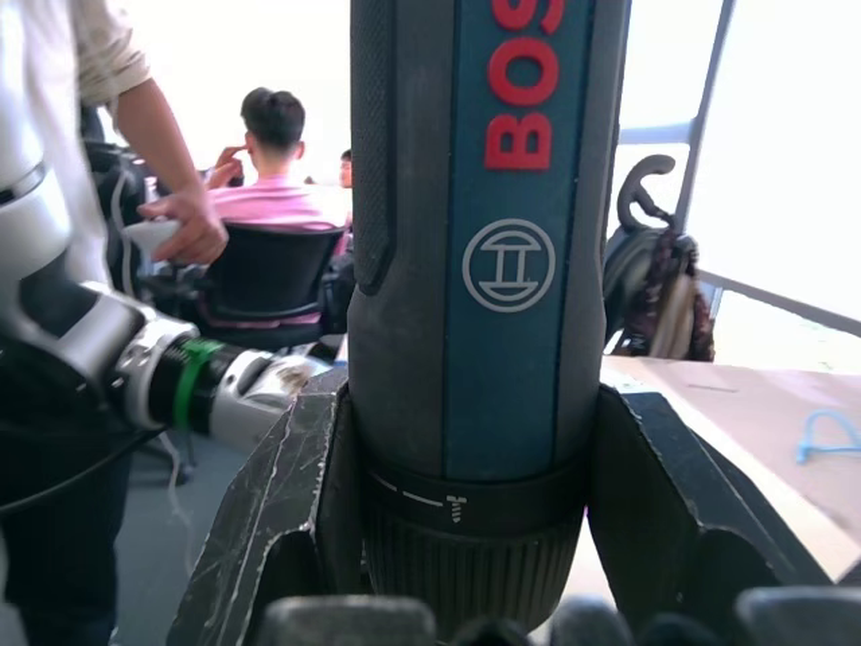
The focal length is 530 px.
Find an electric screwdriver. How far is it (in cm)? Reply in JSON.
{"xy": [486, 101], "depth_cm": 6.0}
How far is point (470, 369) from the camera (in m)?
0.068
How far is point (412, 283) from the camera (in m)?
0.067
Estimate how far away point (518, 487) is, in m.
0.074
